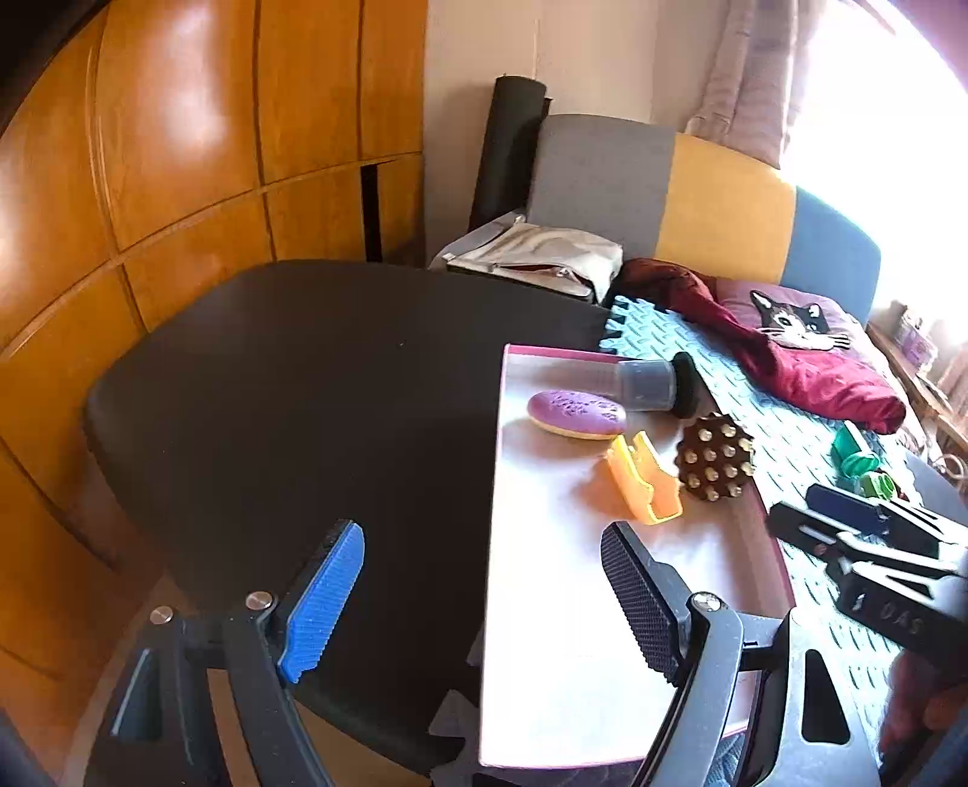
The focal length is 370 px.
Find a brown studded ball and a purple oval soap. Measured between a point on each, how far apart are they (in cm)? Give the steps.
Brown studded ball: pixel (714, 460), depth ≈ 21.9 cm
Purple oval soap: pixel (573, 413), depth ≈ 25.9 cm
Offset in the image plane ≈ 10.0 cm
Depth offset = 25.9 − 21.9 = 4.0 cm
Total distance = √(offset in the image plane² + depth offset²) = √(10.0² + 4.0²) = 10.8 cm
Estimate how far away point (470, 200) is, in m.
1.239
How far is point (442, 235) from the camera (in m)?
1.366
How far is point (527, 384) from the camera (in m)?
0.320
